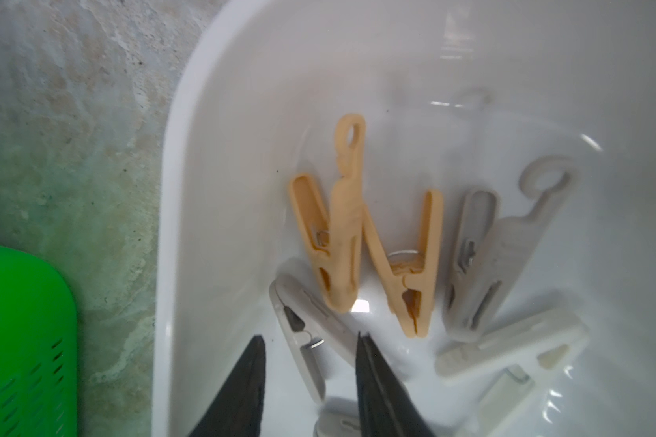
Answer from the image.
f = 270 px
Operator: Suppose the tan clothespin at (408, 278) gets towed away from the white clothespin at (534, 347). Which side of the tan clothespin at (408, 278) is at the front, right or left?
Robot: Left
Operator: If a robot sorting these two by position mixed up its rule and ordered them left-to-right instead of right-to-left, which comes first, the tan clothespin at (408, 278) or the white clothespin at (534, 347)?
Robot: The tan clothespin
